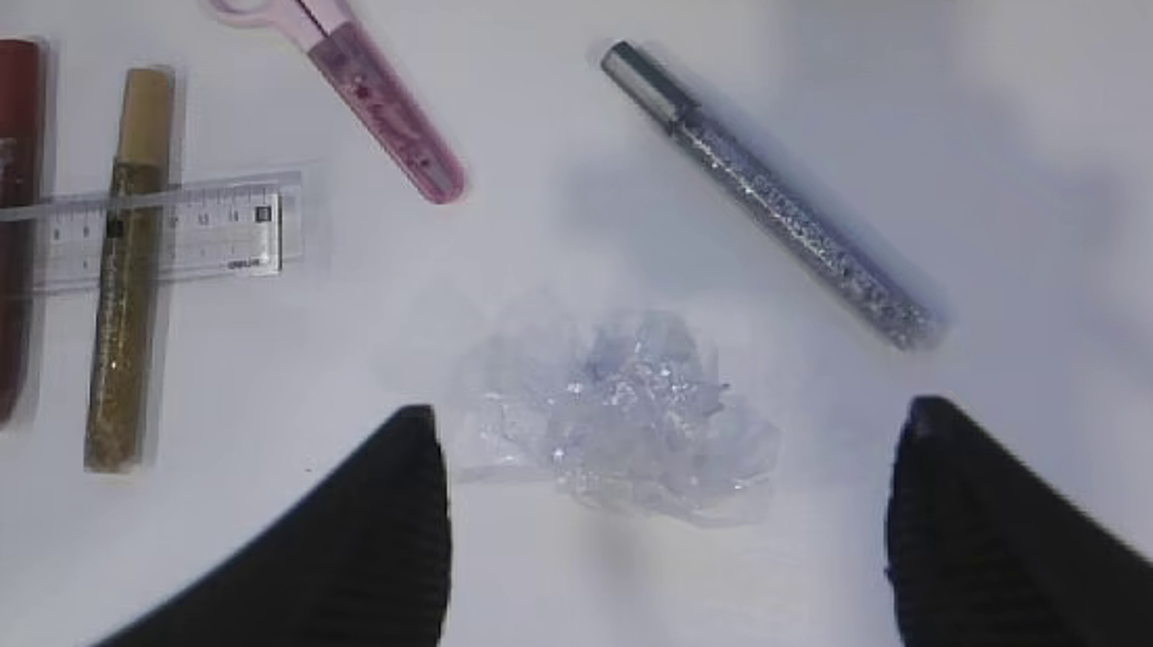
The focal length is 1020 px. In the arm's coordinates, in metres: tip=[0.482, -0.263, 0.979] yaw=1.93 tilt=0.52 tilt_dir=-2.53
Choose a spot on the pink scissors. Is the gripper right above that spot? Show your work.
Pink scissors: at (331, 40)
Where the gripper would land: (740, 347)
Offset right in the picture ≈ -0.134 m
Offset up in the picture ≈ 0.101 m
Picture right, in the arm's axes = (cos(yaw), sin(yaw)) = (cos(1.93), sin(1.93)) = (-0.352, 0.936)
Picture up, in the arm's axes = (-sin(yaw), cos(yaw)) = (-0.936, -0.352)
Move = offset right · picture right + offset up · picture up = -0.134 · (-0.352, 0.936) + 0.101 · (-0.936, -0.352) = (-0.047, -0.161) m
Goal = tip + move = (0.482, -0.263) + (-0.047, -0.161) = (0.435, -0.424) m
Length of the move = √((-0.047)² + (-0.161)²) = 0.168 m
Lined up (within 0.02 m)? 0.168 ≥ 0.02, so no
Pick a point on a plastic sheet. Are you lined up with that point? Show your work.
Plastic sheet: at (617, 416)
Where the gripper would land: (740, 347)
Offset right in the picture ≈ -0.038 m
Offset up in the picture ≈ -0.021 m
Picture right, in the arm's axes = (cos(yaw), sin(yaw)) = (cos(1.93), sin(1.93)) = (-0.352, 0.936)
Picture up, in the arm's axes = (-sin(yaw), cos(yaw)) = (-0.936, -0.352)
Move = offset right · picture right + offset up · picture up = -0.038 · (-0.352, 0.936) + (-0.021) · (-0.936, -0.352) = (0.033, -0.028) m
Goal = tip + move = (0.482, -0.263) + (0.033, -0.028) = (0.515, -0.291) m
Length of the move = √(0.033² + (-0.028)²) = 0.043 m
Lined up (within 0.02 m)? 0.043 ≥ 0.02, so no
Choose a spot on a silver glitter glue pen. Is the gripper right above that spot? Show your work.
Silver glitter glue pen: at (771, 195)
Where the gripper would land: (740, 347)
Offset right in the picture ≈ 0.011 m
Offset up in the picture ≈ 0.045 m
Picture right, in the arm's axes = (cos(yaw), sin(yaw)) = (cos(1.93), sin(1.93)) = (-0.352, 0.936)
Picture up, in the arm's axes = (-sin(yaw), cos(yaw)) = (-0.936, -0.352)
Move = offset right · picture right + offset up · picture up = 0.011 · (-0.352, 0.936) + 0.045 · (-0.936, -0.352) = (-0.046, -0.006) m
Goal = tip + move = (0.482, -0.263) + (-0.046, -0.006) = (0.436, -0.269) m
Length of the move = √((-0.046)² + (-0.006)²) = 0.046 m
Lined up (within 0.02 m)? 0.046 ≥ 0.02, so no
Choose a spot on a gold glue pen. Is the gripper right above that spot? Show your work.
Gold glue pen: at (126, 268)
Where the gripper would land: (740, 347)
Offset right in the picture ≈ -0.195 m
Offset up in the picture ≈ 0.026 m
Picture right, in the arm's axes = (cos(yaw), sin(yaw)) = (cos(1.93), sin(1.93)) = (-0.352, 0.936)
Picture up, in the arm's axes = (-sin(yaw), cos(yaw)) = (-0.936, -0.352)
Move = offset right · picture right + offset up · picture up = -0.195 · (-0.352, 0.936) + 0.026 · (-0.936, -0.352) = (0.044, -0.192) m
Goal = tip + move = (0.482, -0.263) + (0.044, -0.192) = (0.526, -0.455) m
Length of the move = √(0.044² + (-0.192)²) = 0.197 m
Lined up (within 0.02 m)? 0.197 ≥ 0.02, so no
